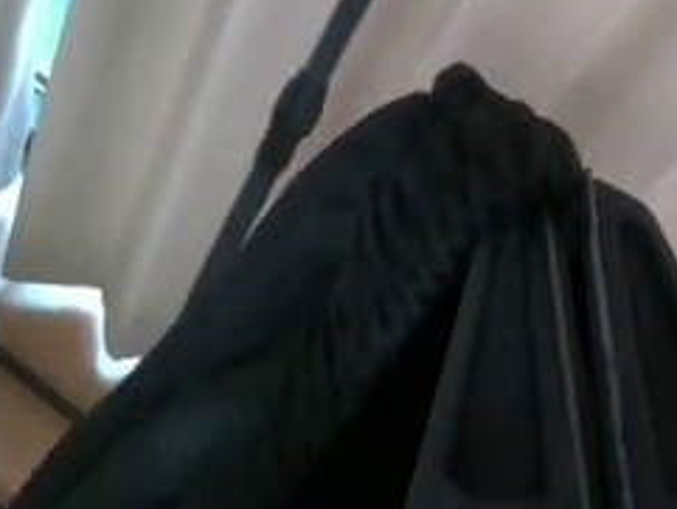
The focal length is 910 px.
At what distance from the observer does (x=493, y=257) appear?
105 mm

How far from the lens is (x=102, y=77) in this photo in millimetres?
1145

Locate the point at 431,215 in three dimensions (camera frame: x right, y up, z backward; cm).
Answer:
(1.1, 0.5, -11.1)

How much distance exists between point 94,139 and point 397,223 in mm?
1168

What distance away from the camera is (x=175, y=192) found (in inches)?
46.17

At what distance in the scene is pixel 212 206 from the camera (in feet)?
3.90

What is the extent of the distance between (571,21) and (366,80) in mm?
229

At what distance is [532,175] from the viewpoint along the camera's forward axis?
0.10 metres

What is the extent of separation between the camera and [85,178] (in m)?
1.29

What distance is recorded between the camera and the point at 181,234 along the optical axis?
48.85 inches

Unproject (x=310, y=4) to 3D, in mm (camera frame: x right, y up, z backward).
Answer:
(-26, 253, -940)

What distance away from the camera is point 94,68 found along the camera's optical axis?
113.5cm

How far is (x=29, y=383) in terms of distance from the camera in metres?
1.39

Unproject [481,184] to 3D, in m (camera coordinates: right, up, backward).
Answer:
(0.017, 0.008, -0.108)
